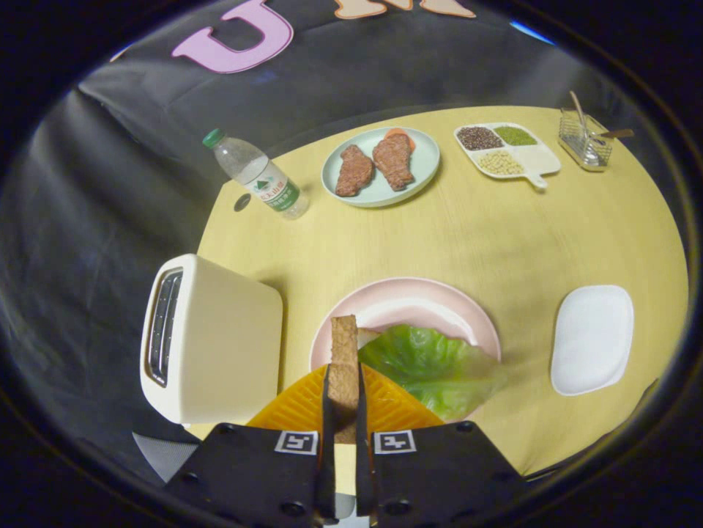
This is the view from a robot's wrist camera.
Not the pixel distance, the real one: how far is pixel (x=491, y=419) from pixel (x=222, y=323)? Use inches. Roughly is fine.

12

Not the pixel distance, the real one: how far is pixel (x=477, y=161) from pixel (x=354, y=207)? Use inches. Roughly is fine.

9

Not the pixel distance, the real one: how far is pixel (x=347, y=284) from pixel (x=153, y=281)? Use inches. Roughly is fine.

24

